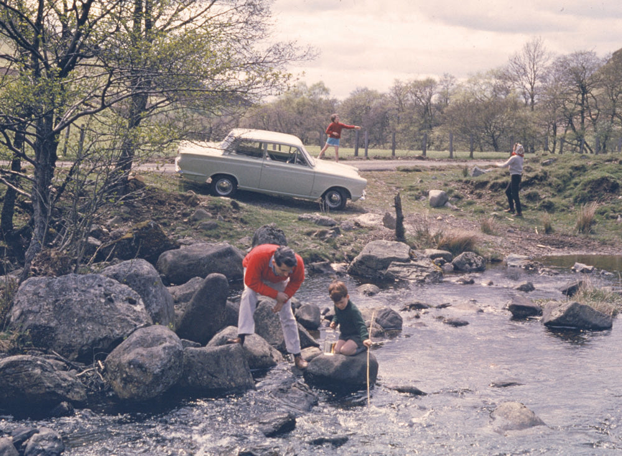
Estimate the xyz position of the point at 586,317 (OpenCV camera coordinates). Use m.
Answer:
(4.51, 1.47, 10.03)

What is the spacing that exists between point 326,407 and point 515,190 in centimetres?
1340

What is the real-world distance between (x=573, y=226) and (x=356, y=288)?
897 centimetres

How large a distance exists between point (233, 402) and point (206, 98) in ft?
23.3

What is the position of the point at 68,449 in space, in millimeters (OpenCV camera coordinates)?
(-2334, 2133, 5891)

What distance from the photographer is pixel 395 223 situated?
53.4 ft

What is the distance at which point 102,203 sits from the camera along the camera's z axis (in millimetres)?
9570

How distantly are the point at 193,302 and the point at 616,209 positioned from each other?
14721 millimetres

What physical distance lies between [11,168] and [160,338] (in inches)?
229

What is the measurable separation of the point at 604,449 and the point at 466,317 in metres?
4.68

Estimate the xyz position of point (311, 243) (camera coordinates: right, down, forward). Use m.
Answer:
(0.01, 0.37, 14.67)

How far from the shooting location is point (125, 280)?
29.2ft

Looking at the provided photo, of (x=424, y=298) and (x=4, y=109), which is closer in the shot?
(x=4, y=109)

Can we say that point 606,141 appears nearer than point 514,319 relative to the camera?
No

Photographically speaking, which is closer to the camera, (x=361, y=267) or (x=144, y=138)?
(x=144, y=138)

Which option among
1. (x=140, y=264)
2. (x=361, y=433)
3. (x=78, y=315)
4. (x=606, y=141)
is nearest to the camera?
(x=361, y=433)

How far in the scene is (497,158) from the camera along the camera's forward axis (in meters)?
35.2

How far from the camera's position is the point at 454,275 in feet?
45.9

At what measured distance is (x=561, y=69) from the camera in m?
38.7

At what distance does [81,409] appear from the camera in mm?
6777

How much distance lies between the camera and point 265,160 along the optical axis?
16781 millimetres

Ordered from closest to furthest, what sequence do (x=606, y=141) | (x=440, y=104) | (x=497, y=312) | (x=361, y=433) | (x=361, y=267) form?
1. (x=361, y=433)
2. (x=497, y=312)
3. (x=361, y=267)
4. (x=606, y=141)
5. (x=440, y=104)

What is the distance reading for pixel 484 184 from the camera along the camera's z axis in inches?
843
